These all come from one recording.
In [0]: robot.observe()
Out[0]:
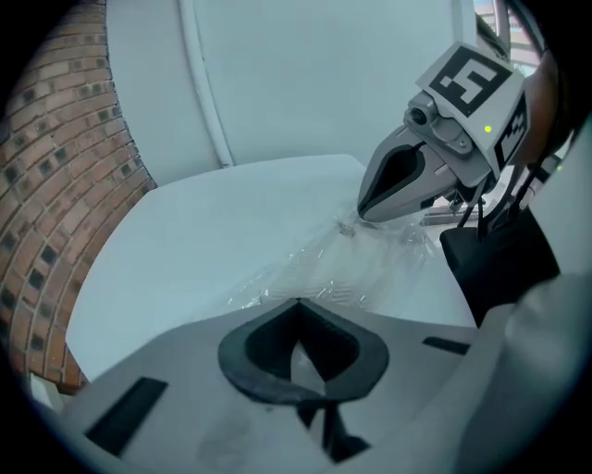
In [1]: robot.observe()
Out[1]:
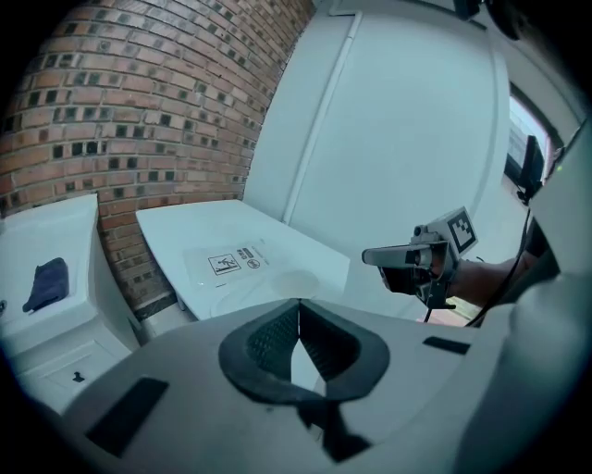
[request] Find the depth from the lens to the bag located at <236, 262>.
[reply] Estimated at 38.8 cm.
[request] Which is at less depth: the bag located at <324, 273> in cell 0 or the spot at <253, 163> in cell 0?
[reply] I'd say the bag located at <324, 273> in cell 0.
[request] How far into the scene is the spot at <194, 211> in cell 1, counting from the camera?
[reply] 56.0 cm from the camera.
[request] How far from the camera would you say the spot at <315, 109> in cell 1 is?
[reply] The spot at <315, 109> in cell 1 sits about 63.1 cm away.
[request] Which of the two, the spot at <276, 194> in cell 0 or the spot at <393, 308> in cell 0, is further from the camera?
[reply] the spot at <276, 194> in cell 0
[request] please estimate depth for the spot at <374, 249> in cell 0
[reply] Around 16.4 cm.
